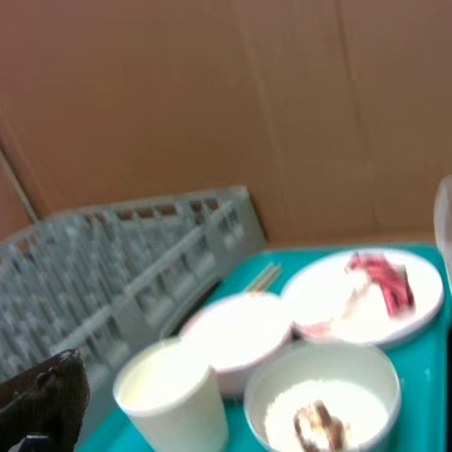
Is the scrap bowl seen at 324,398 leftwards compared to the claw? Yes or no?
No
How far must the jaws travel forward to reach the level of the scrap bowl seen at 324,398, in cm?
Still 18.7 cm.
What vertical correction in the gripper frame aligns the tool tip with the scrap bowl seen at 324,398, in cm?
The gripper should go 21.3 cm down.
